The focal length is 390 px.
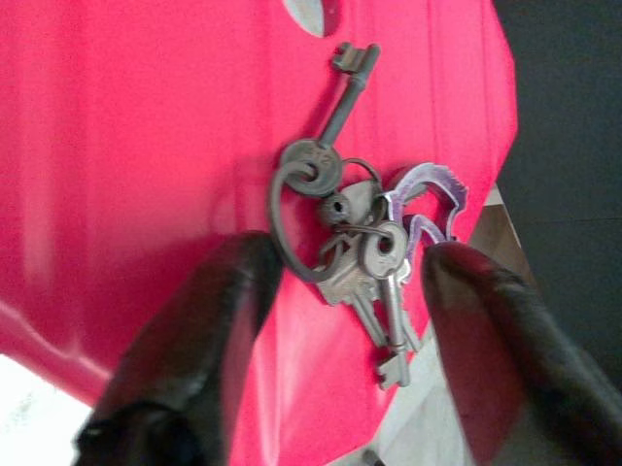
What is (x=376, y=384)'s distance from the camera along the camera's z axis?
0.140m

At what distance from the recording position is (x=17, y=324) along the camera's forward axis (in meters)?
0.073

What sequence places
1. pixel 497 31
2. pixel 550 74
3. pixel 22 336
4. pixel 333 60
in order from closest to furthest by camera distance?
1. pixel 22 336
2. pixel 333 60
3. pixel 497 31
4. pixel 550 74

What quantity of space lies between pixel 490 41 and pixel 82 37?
0.208 m

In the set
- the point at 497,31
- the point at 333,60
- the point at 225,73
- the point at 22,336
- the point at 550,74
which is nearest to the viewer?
the point at 22,336

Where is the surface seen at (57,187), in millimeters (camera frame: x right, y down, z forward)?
(-51, -8, 78)

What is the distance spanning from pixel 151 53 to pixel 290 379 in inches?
3.88

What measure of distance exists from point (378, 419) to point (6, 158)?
0.135 meters

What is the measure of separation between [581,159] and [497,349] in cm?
59.2

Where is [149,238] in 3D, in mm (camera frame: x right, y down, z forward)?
(-37, 3, 89)

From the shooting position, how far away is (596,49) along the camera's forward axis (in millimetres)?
434

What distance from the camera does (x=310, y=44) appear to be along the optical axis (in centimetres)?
12.4

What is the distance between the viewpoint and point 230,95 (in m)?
0.104

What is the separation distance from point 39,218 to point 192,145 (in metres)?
0.037

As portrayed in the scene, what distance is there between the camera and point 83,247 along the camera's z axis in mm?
80

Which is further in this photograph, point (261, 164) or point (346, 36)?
point (346, 36)

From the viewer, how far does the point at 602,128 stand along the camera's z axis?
48.9 cm

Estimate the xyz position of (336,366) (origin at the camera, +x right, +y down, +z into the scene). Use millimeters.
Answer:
(9, 48, 132)

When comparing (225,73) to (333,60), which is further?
(333,60)

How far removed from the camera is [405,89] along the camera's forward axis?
0.529 ft

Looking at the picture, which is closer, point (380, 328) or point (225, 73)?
point (225, 73)

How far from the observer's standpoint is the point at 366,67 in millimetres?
132

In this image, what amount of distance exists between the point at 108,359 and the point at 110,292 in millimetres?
14
